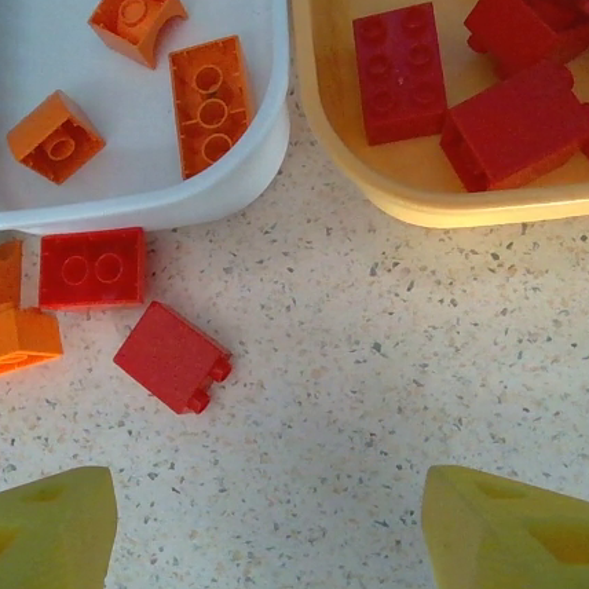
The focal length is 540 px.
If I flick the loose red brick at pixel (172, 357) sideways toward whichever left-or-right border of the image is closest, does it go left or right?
Left.
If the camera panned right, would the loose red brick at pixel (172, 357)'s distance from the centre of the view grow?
Yes.
